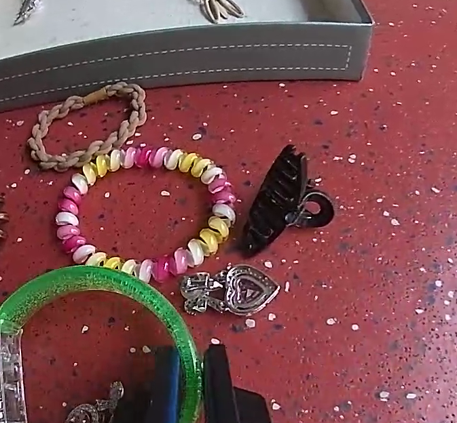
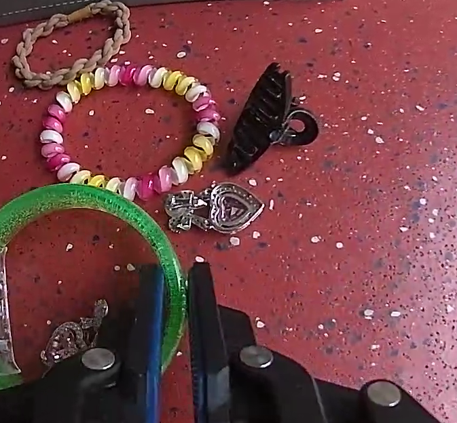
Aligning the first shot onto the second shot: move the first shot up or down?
Up
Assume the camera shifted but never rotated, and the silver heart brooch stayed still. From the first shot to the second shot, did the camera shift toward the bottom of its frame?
Yes
